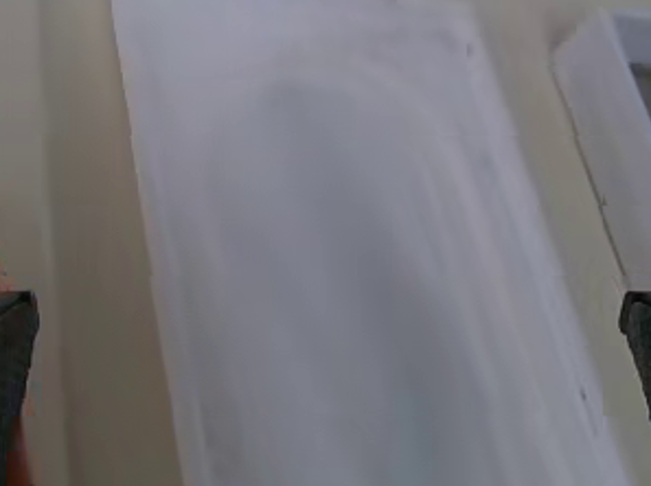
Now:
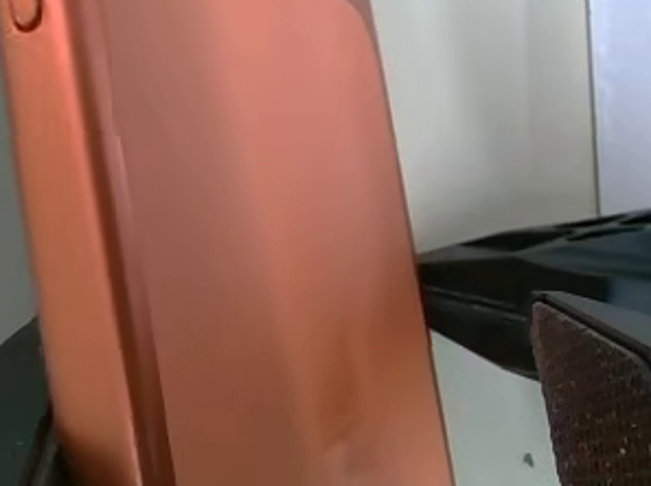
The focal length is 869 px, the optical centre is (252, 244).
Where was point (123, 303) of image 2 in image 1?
out of view
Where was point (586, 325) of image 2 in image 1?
on the gripper
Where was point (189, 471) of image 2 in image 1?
out of view
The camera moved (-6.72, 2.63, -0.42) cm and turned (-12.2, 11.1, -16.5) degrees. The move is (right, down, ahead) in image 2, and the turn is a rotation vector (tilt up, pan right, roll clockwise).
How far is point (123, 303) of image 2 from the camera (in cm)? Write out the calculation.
Same point in image 1: out of view, so can't triangulate
Depth ≈ 6.5 cm
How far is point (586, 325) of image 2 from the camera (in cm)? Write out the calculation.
Same point in image 1: it moves with the camera, so can't triangulate
Depth ≈ 9.1 cm
